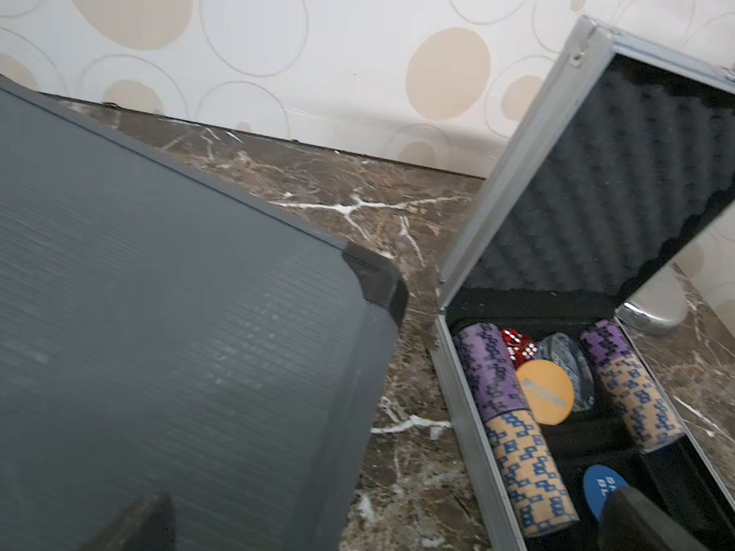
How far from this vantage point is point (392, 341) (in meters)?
0.235

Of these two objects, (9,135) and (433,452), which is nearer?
(9,135)

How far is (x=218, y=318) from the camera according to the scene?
206mm

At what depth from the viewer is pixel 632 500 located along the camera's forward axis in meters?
0.085

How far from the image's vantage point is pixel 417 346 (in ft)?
1.194

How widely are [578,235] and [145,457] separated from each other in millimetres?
324

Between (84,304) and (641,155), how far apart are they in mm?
337

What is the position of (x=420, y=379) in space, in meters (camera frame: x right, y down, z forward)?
(0.044, 0.078, 0.344)

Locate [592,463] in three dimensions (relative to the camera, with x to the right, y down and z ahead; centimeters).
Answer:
(17.6, 13.7, 32.8)

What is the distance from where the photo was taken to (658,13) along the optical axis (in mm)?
495

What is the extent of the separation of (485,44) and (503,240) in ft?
0.937

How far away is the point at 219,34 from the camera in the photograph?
0.442m

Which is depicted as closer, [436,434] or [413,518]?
[413,518]

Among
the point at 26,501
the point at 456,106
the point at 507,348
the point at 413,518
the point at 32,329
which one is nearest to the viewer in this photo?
the point at 26,501

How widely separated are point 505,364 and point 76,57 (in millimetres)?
484

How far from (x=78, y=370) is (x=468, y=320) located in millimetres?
261

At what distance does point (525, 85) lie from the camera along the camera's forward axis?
0.539 m

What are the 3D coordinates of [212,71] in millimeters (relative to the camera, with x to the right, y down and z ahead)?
(-164, -205, 465)

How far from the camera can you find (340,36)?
0.463m

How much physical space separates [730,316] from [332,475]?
688 millimetres

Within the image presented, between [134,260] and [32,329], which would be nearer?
[32,329]

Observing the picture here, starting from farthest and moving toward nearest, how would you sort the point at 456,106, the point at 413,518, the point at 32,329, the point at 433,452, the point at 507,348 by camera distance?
the point at 456,106, the point at 507,348, the point at 433,452, the point at 413,518, the point at 32,329

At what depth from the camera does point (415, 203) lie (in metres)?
0.495
